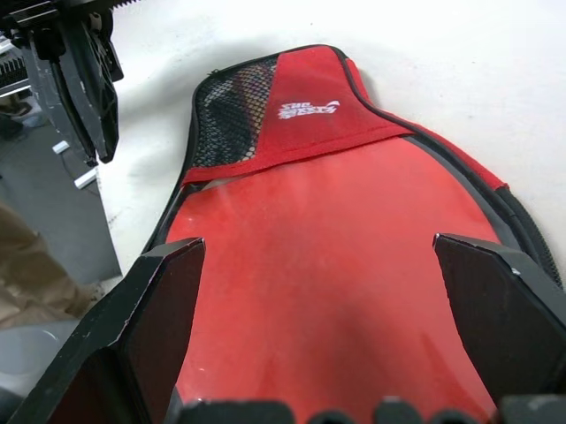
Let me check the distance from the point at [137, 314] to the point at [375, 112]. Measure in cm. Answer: around 17.9 cm
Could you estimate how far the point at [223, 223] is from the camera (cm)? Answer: around 17.8 cm
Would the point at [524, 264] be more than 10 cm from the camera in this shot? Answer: nope
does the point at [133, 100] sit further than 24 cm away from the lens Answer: yep
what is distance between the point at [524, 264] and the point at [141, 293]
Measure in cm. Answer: around 7.8 cm
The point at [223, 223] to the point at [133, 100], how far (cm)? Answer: around 19.9 cm
